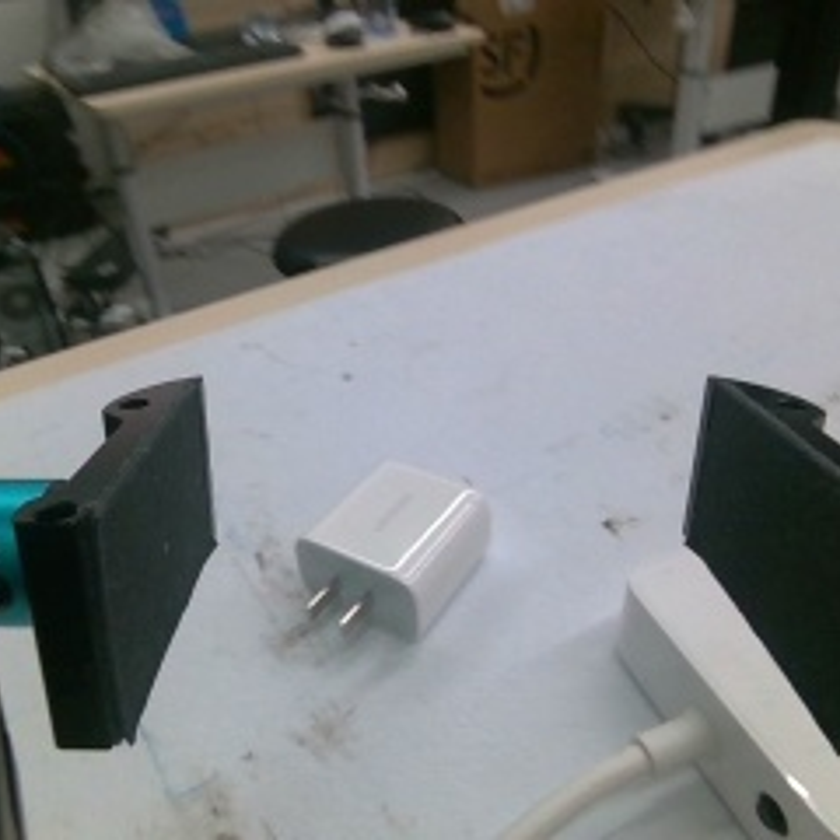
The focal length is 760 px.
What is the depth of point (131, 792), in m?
0.208
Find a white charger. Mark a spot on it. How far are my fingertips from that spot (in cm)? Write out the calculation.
Where the fingertips would meet: at (450, 470), depth ≈ 11.4 cm
White charger: at (397, 547), depth ≈ 23.8 cm
Forward = object depth − fingertip depth = 23.8 − 11.4 = 12.4 cm
Right of the fingertips ≈ -0.6 cm
Down from the fingertips ≈ 3.3 cm
Straight-line distance = √(forward² + right² + down²) = √(12.4² + (-0.6)² + 3.3²) = 12.8 cm
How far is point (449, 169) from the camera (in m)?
2.797
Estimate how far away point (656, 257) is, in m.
0.467
